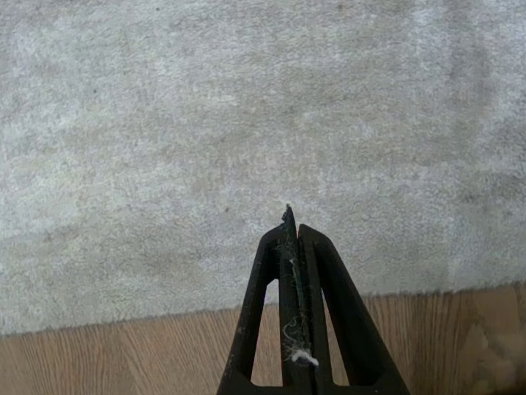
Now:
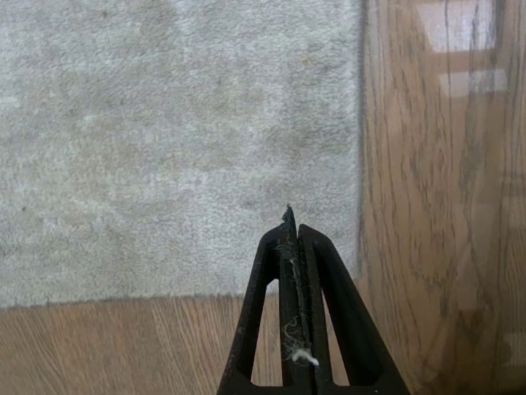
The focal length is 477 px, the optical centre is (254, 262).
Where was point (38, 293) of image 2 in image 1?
[230, 296]
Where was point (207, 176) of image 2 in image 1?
[427, 171]
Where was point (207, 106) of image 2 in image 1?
[435, 99]
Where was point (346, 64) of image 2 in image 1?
out of view
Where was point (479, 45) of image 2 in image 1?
out of view
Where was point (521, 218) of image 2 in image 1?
out of view
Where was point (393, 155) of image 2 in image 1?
out of view
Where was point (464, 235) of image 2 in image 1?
out of view
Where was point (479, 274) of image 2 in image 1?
out of view
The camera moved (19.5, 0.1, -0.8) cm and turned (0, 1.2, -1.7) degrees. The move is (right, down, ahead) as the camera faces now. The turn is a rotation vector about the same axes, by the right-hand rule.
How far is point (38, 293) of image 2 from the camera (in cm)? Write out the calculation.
Same point in image 1: (230, 296)
Lens distortion: small
Corrected for the turn = (230, 296) rotated by (0, -1.2, 1.7) degrees = (219, 295)
Disparity in x = 219 - 38 = 181 px
Pixels from centre = 219 - 254 = -35 px
Depth = (focal length * move right - pixels from centre * move ahead) / disparity = (477 * 19.5 - (-35) * (-0.8)) / 181 = (9301.5 - 28) / 181 = 9273.5 / 181 = 51.2 cm
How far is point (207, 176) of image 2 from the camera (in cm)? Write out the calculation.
Same point in image 1: (427, 171)
Lens distortion: small
Corrected for the turn = (427, 171) rotated by (0, -1.2, 1.7) degrees = (418, 177)
Disparity in x = 418 - 207 = 211 px
Pixels from centre = 418 - 254 = 164 px
Depth = (focal length * move right - pixels from centre * move ahead) / disparity = (477 * 19.5 - 164 * (-0.8)) / 211 = (9301.5 - (-131.2)) / 211 = 9432.7 / 211 = 44.7 cm
